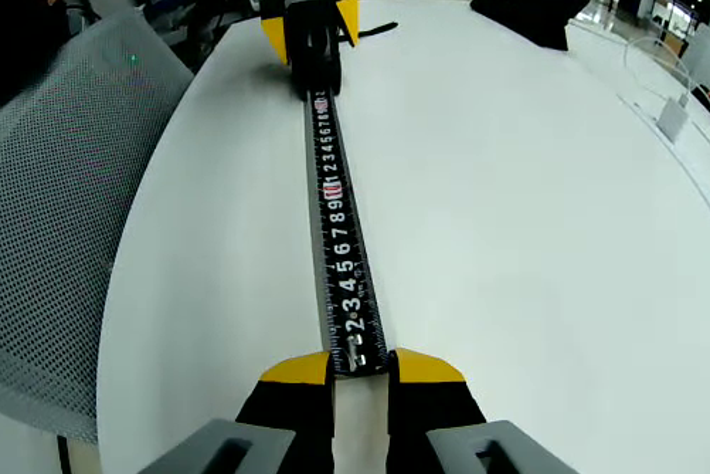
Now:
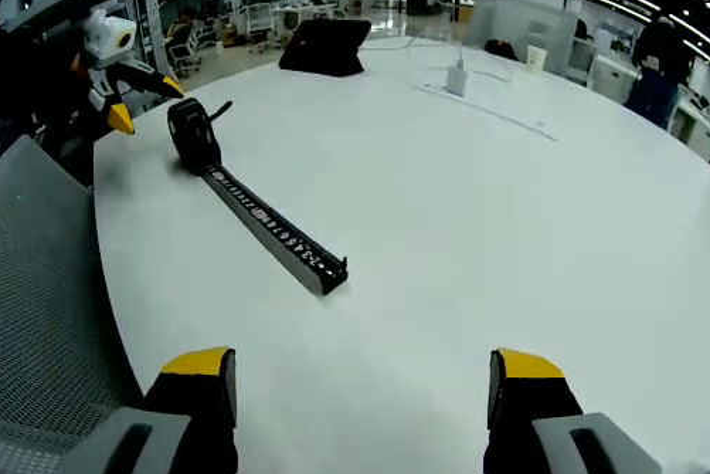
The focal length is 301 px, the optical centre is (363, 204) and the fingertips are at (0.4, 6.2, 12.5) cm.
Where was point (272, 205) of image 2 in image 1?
[355, 179]
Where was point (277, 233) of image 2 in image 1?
[332, 224]
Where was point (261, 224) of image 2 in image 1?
[321, 203]
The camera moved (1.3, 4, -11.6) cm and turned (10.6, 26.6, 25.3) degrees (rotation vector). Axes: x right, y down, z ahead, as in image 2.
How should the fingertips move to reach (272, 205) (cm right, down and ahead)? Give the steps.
Same point in image 1: (355, 179)
Lens distortion: small
Corrected for the turn = (355, 179) rotated by (-10.6, -26.6, -25.3) degrees = (208, 275)
Disparity in y = 275 - 205 = 70 px
Pixels from centre = 275 - 204 = 71 px
Depth = (focal length × move down - pixels from centre × move ahead) / disparity = (301 × 4 - 71 × (-11.6)) / 70 = (1204 - (-823.6)) / 70 = 2027.6 / 70 = 29.0 cm
Right of the camera ≈ -9.0 cm
Down from the camera ≈ 0.1 cm
Offset = (right, down, depth) - fingertips = (-9.0, 0.1, 29.0) - (0.4, 6.2, 12.5) = (-9.4, -6.1, 16.5) cm
Between the fingers? no
